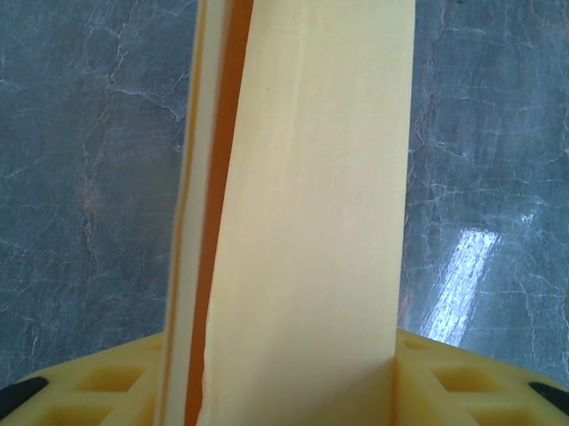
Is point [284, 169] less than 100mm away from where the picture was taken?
Yep.
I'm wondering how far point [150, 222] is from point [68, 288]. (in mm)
51
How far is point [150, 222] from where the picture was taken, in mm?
177
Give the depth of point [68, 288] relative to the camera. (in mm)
170
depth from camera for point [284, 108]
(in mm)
68
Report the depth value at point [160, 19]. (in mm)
198
